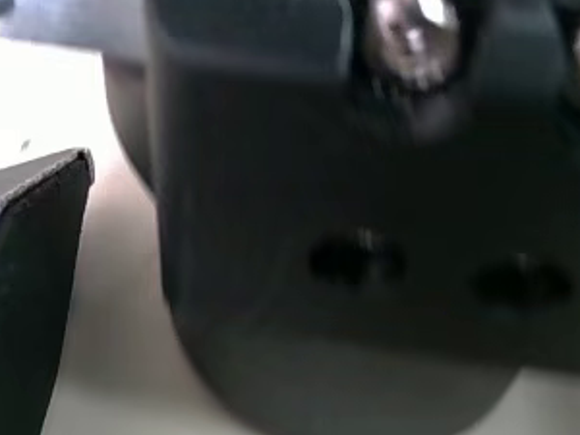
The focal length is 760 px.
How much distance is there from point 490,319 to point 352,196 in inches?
0.64

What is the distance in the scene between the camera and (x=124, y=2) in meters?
0.054

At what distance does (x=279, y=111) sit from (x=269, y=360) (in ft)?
0.134

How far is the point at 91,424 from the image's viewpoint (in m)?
0.090

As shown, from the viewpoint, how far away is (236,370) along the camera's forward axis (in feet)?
0.281

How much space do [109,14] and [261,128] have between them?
16 mm

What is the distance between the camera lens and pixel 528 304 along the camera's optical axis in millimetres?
56

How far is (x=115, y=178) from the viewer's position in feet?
0.350

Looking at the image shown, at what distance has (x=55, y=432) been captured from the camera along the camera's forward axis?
0.089 m

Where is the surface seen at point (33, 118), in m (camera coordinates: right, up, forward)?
(-0.036, 0.014, 0.106)

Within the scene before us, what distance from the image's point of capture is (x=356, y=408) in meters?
0.084

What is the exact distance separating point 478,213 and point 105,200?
67 mm

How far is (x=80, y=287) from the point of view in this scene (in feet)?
0.323

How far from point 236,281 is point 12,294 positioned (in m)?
0.027

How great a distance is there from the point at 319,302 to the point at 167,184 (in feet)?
0.049

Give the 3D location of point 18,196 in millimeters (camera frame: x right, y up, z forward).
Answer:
(-26, 2, 74)

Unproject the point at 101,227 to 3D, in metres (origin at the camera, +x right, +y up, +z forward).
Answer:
(-0.025, -0.001, 0.103)

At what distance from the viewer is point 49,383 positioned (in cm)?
8.6
